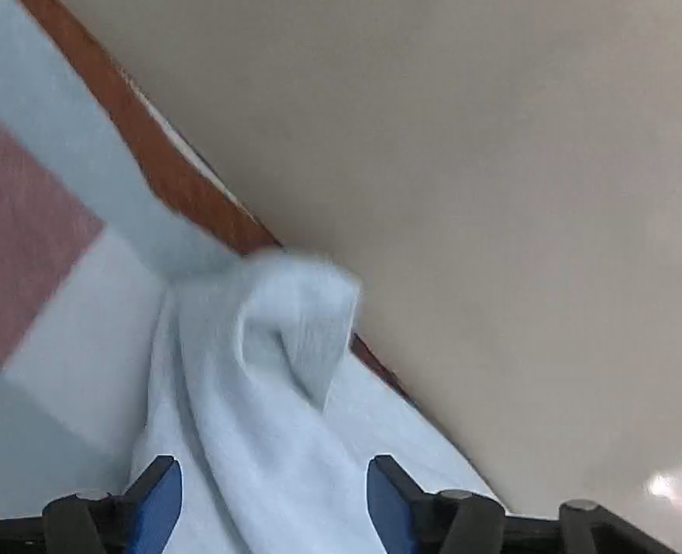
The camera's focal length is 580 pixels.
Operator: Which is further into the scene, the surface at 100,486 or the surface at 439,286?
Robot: The surface at 439,286.
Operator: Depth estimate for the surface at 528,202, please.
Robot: 20.5 centimeters.
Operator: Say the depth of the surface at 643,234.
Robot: 19.3 centimeters.
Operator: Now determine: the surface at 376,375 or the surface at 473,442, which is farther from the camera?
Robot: The surface at 473,442.
